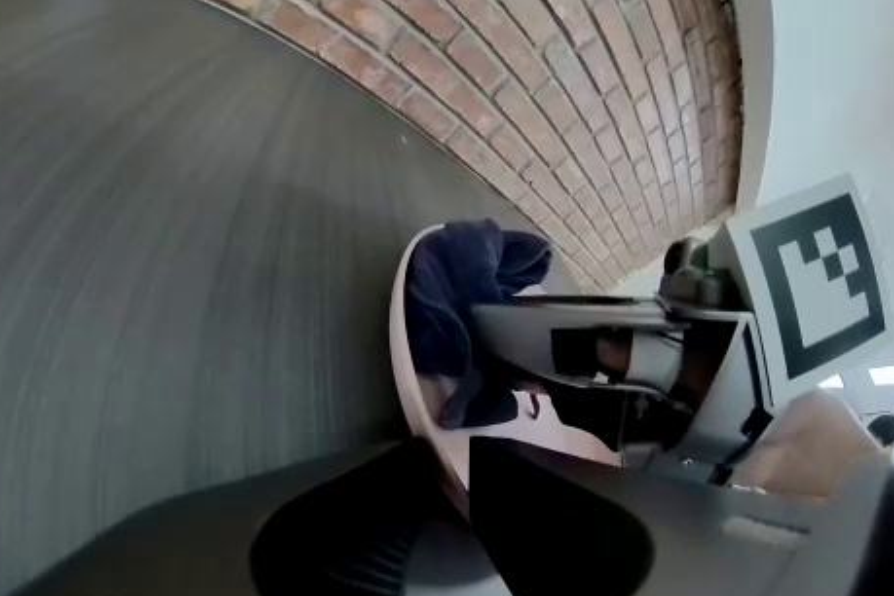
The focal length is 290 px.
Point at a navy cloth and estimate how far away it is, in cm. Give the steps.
Pixel: (466, 263)
Edge pixels: (443, 427), (489, 220)
Span in pixels = √((489 − 443)² + (427 − 220)²) = 212 px
Actual span ≈ 11.8 cm
Depth = focal length × actual span ÷ span in pixels = 290 × 11.8 ÷ 212 = 16.1 cm
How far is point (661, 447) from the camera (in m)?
0.100
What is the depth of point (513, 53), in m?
0.390
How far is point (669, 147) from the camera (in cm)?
61.8
